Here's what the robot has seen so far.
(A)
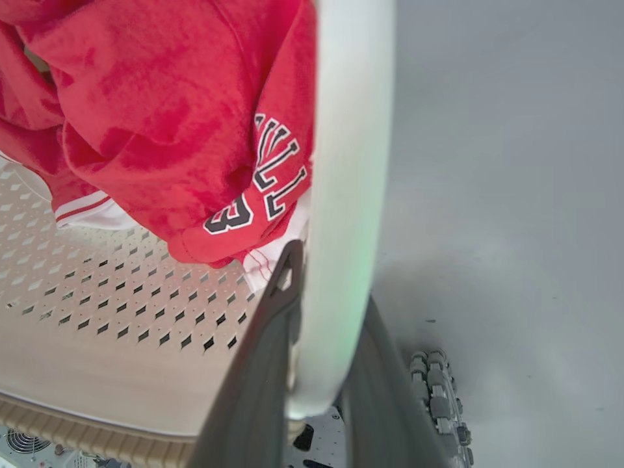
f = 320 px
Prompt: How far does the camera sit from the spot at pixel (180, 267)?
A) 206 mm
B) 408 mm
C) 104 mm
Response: A)

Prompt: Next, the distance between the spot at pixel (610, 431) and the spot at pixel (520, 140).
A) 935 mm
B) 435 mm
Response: B)

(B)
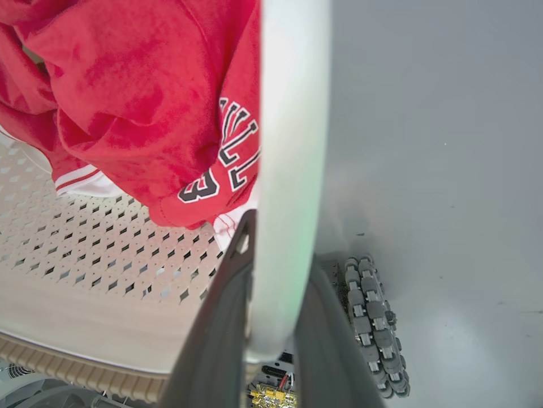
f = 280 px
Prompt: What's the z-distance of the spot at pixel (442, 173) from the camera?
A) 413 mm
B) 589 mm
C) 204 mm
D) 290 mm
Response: A)

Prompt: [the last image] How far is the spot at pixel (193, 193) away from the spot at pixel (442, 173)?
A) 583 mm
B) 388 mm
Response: B)

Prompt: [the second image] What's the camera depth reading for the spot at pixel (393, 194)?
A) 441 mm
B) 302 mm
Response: A)

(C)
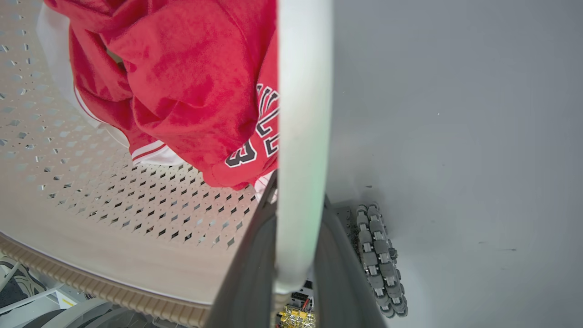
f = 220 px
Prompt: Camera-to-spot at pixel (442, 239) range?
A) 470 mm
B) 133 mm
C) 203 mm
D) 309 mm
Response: A)

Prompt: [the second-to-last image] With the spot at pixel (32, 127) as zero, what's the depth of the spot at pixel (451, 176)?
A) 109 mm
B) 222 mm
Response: B)

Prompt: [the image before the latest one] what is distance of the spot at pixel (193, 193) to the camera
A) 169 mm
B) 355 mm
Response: A)

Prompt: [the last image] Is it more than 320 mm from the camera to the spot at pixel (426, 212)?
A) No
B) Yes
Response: B)

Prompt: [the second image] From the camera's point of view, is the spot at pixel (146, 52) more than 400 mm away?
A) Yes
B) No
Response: B)

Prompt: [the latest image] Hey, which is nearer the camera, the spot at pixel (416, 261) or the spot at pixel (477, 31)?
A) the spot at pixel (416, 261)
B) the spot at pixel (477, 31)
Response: B)

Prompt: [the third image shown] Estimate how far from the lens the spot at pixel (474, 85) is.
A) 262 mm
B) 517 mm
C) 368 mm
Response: C)

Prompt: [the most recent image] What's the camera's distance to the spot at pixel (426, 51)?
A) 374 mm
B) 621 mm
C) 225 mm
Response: A)

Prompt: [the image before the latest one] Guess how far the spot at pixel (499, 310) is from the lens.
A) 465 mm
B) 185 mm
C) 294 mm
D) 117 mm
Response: A)

